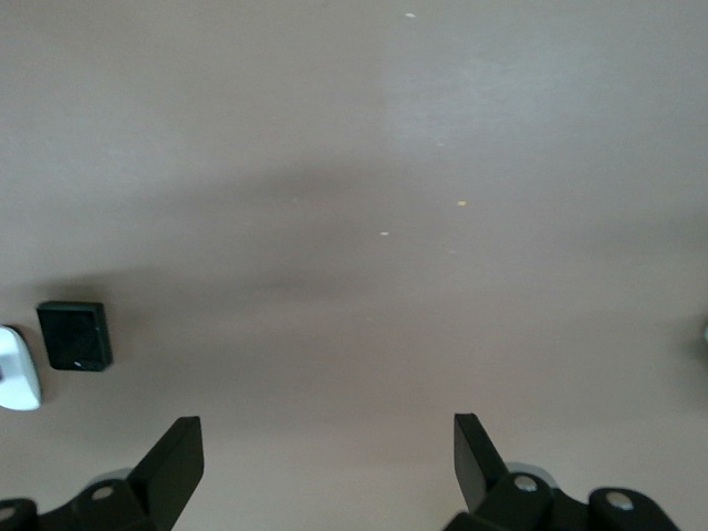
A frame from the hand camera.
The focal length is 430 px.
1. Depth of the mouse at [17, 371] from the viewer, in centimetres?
About 51.8cm.
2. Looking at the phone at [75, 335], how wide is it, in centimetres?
I'd say 7.6cm.
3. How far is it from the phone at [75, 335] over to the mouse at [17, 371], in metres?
Close to 0.106m.
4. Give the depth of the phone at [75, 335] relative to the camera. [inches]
Maybe 19.3in.
